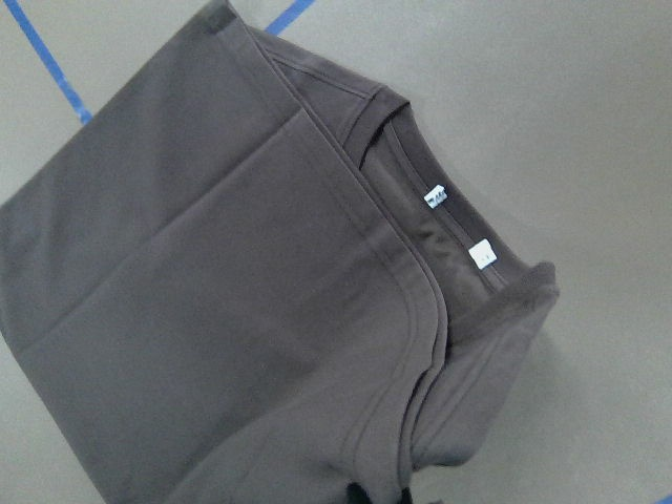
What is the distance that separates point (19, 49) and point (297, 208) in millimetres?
283

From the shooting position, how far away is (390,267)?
32.6cm

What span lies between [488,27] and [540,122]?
0.229ft

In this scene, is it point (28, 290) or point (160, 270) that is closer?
point (160, 270)

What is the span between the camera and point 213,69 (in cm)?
35.9

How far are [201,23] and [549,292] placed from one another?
0.31 m

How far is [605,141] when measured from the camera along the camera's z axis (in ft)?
0.97

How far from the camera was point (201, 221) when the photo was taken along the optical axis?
363 mm

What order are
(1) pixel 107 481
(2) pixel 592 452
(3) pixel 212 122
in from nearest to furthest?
(2) pixel 592 452 < (3) pixel 212 122 < (1) pixel 107 481

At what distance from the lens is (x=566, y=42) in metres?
0.30

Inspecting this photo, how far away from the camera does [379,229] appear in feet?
1.07

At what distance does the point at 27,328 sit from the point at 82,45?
9.31 inches

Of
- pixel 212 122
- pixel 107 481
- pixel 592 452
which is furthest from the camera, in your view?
pixel 107 481

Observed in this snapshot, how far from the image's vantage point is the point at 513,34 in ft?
1.01

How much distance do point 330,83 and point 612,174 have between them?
19.0 cm

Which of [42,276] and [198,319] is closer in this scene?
[198,319]

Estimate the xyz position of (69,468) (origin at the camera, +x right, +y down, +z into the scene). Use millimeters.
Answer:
(-219, 179, 396)

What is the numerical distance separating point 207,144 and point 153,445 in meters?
0.23

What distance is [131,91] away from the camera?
37.7cm

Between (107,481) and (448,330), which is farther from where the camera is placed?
(107,481)

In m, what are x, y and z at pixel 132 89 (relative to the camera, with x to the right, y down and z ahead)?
(-0.159, -0.125, 0.377)

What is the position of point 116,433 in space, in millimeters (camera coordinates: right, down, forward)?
(-175, 144, 383)

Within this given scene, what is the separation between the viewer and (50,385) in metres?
0.40
